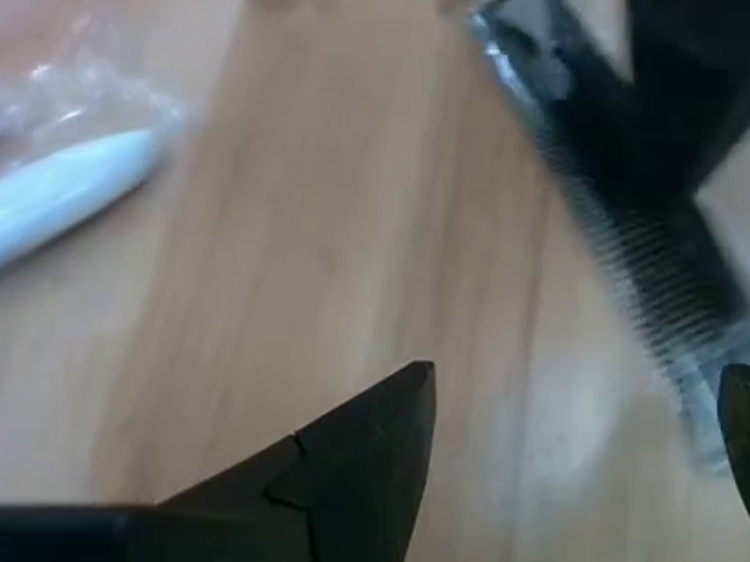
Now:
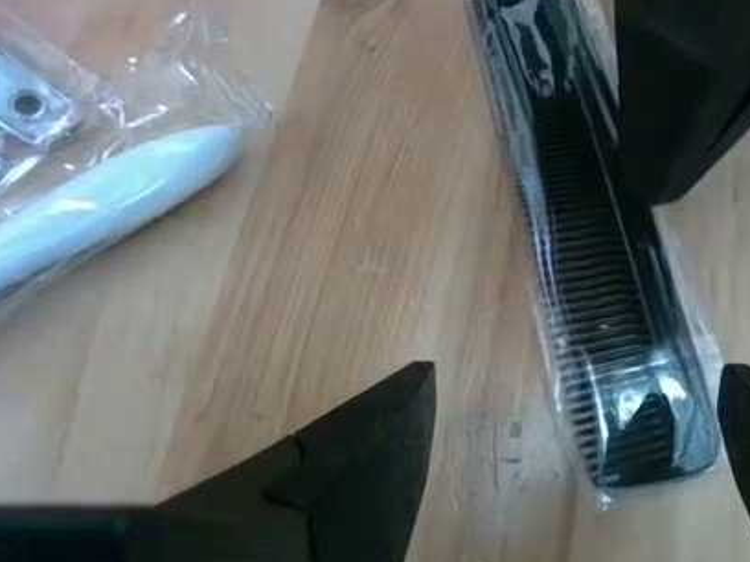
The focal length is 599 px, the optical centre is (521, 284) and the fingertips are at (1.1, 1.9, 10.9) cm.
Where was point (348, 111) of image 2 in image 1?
[275, 110]
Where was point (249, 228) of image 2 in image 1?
[174, 233]
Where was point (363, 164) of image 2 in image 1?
[292, 164]
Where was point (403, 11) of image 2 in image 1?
[331, 10]
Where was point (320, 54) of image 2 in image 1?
[246, 55]
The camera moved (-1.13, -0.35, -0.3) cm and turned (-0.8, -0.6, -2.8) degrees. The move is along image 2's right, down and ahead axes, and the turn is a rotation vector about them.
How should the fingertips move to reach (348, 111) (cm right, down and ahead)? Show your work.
In image 1: (275, 110)
Lens distortion: small
Corrected for the turn = (275, 110) rotated by (0.8, 0.6, 2.8) degrees = (290, 90)
Disparity in x = 290 - 348 = -58 px
Pixels from centre = 290 - 521 = -231 px
Depth = (focal length · move right - pixels from centre · move ahead) / disparity = (599 · (-1.13) - (-231) · (-0.3)) / (-58) = (-676.87 - 69.3) / (-58) = -746.17 / (-58) = 12.9 cm
Right of the camera = (x - centre x) · depth / focal length = (348 - 521) · 12.9 / 599 = -3.7 cm
Down from the camera = (y - centre y) · depth / focal length = (111 - 284) · 12.9 / 599 = -3.7 cm
Offset = (right, down, depth) - fingertips = (-3.7, -3.7, 12.9) - (1.1, 1.9, 10.9) = (-4.8, -5.6, 2.0) cm
Between the fingers? no
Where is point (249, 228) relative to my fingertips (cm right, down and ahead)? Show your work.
In image 1: (174, 233)
Lens distortion: small
Corrected for the turn = (174, 233) rotated by (0.8, 0.6, 2.8) degrees = (185, 208)
Disparity in x = 185 - 249 = -64 px
Pixels from centre = 185 - 521 = -336 px
Depth = (focal length · move right - pixels from centre · move ahead) / disparity = (599 · (-1.13) - (-336) · (-0.3)) / (-64) = (-676.87 - 100.8) / (-64) = -777.67 / (-64) = 12.2 cm
Right of the camera = (x - centre x) · depth / focal length = (249 - 521) · 12.2 / 599 = -5.5 cm
Down from the camera = (y - centre y) · depth / focal length = (228 - 284) · 12.2 / 599 = -1.1 cm
Offset = (right, down, depth) - fingertips = (-5.5, -1.1, 12.2) - (1.1, 1.9, 10.9) = (-6.6, -3.0, 1.3) cm
Between the fingers? no
